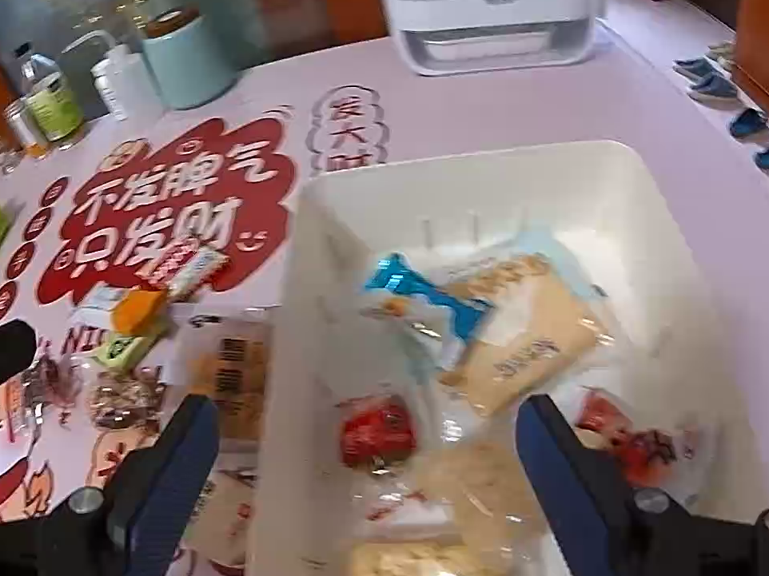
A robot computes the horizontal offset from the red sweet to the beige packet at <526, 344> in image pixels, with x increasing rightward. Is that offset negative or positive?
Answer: positive
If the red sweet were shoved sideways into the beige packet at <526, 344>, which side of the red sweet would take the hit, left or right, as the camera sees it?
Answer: right
